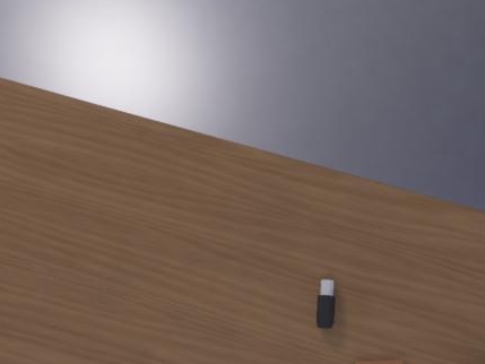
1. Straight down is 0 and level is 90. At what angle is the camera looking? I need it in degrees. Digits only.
14
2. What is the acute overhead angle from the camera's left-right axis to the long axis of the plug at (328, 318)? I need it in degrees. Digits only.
86
